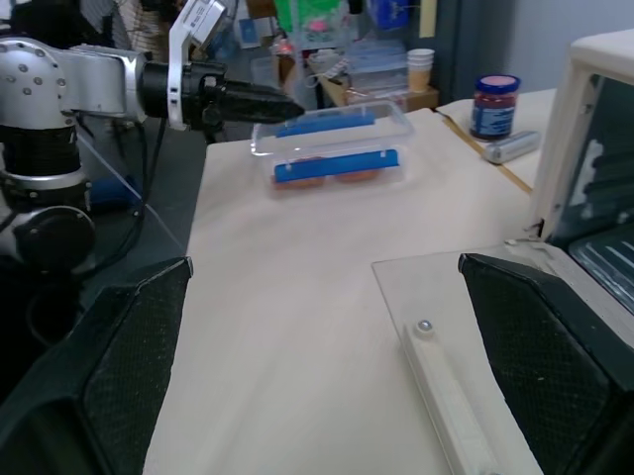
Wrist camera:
* **container pixel:** [333, 149]
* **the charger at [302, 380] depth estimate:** not visible
* **more remote of the spot at pixel [281, 344] and the spot at pixel [376, 221]:** the spot at pixel [376, 221]
